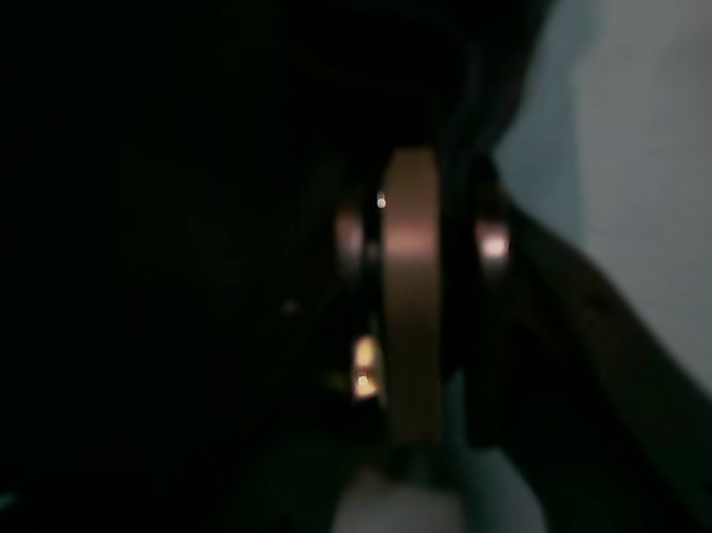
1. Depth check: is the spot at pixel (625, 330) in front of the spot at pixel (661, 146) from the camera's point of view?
Yes.
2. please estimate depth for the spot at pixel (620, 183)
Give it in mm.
126mm.
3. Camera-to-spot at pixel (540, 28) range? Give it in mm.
126mm.
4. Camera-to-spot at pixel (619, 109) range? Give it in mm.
127mm.
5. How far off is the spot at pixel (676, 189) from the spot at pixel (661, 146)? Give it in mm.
9mm.
